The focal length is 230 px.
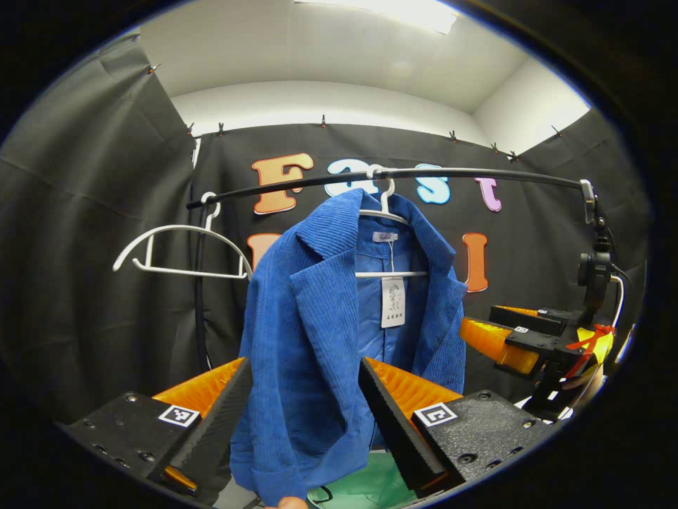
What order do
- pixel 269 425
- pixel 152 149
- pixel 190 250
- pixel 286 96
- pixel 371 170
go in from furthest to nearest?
1. pixel 286 96
2. pixel 190 250
3. pixel 152 149
4. pixel 371 170
5. pixel 269 425

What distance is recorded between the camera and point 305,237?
0.750 feet

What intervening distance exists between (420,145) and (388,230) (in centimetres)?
104.2

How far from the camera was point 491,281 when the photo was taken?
0.90m

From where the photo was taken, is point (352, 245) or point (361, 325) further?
point (361, 325)

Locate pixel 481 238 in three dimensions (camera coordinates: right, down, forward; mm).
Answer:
(695, -87, 938)

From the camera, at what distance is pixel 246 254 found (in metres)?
0.84

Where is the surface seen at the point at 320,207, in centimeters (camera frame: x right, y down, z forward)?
(-2.1, -6.4, 26.4)

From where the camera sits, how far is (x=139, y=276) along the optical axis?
19.29 inches

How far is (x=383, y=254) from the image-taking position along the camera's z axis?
1.103 ft

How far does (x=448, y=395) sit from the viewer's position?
82 millimetres

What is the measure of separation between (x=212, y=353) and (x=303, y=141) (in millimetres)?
1226

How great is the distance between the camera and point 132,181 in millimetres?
443

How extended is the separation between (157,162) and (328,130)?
84.7 cm

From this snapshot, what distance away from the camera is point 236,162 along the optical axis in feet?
3.07

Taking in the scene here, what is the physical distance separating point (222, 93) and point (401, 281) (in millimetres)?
2595

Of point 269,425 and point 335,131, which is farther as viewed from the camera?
point 335,131

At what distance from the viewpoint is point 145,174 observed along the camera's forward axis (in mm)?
511

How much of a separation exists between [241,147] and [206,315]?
37.04 inches

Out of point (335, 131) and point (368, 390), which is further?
point (335, 131)

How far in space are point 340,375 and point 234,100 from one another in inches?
97.87

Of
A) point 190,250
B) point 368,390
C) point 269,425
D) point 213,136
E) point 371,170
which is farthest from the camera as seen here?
point 213,136

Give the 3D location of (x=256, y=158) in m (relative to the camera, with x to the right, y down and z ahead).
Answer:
(-0.385, -0.530, 0.948)
